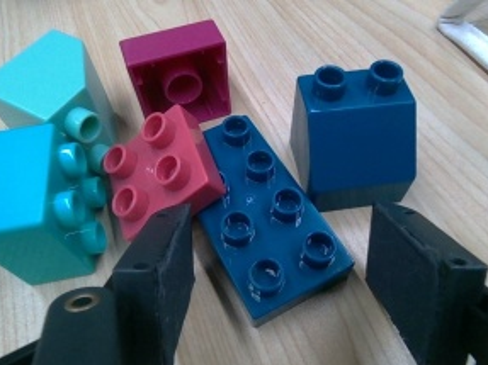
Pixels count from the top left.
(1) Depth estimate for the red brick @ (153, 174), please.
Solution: 102 mm.
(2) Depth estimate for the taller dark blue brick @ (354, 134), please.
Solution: 105 mm.
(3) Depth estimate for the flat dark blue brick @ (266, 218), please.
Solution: 106 mm.
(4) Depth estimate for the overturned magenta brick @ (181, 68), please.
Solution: 120 mm.
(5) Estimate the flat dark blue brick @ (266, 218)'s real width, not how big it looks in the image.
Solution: 28 mm.
